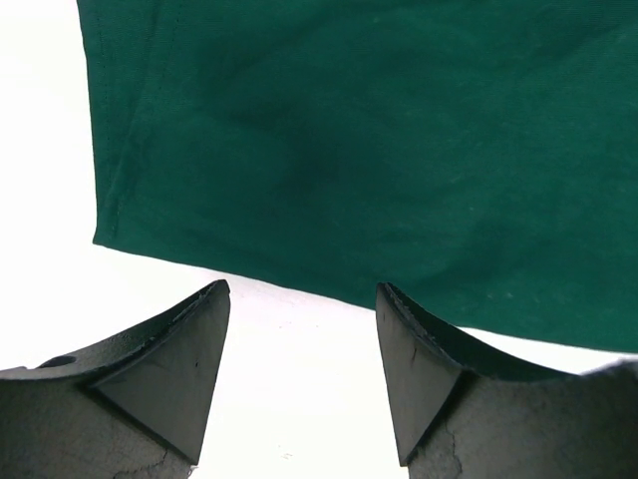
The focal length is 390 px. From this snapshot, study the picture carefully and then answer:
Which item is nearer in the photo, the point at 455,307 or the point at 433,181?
the point at 433,181

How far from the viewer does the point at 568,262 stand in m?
0.23

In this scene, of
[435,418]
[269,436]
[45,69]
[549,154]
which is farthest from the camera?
[269,436]

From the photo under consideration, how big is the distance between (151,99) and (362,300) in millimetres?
157

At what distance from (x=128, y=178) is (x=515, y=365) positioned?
0.19 m

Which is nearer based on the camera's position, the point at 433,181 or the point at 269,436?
the point at 433,181

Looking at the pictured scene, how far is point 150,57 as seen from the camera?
0.567 ft

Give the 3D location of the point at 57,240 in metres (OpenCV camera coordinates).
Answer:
(-0.138, -0.002, 0.206)

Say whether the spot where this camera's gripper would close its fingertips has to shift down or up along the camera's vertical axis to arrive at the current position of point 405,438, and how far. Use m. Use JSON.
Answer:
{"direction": "down", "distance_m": 0.033}

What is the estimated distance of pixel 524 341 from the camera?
0.871ft

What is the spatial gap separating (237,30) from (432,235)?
141mm

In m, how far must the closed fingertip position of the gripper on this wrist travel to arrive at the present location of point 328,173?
0.08

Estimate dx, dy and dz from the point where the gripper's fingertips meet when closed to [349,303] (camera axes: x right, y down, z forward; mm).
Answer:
(25, 20, 92)

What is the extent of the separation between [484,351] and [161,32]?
17.6cm

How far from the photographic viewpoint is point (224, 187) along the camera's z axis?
0.664 feet

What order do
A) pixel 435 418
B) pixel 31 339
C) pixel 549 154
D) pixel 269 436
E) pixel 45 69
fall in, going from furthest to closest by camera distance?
pixel 269 436
pixel 31 339
pixel 549 154
pixel 45 69
pixel 435 418

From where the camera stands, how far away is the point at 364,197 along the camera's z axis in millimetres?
208

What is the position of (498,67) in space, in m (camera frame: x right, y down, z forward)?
(0.086, -0.084, 0.184)

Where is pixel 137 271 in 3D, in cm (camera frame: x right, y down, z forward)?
(-10.1, 1.6, 21.9)

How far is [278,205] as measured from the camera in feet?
0.69

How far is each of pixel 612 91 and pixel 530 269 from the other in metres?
0.10

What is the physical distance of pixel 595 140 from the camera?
200mm

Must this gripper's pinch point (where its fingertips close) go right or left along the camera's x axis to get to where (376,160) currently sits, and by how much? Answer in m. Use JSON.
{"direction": "right", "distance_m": 0.035}

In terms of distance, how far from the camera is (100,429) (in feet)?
0.20

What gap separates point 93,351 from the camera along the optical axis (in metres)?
0.08

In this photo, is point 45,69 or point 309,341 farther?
point 309,341

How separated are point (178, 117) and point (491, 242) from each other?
0.591ft
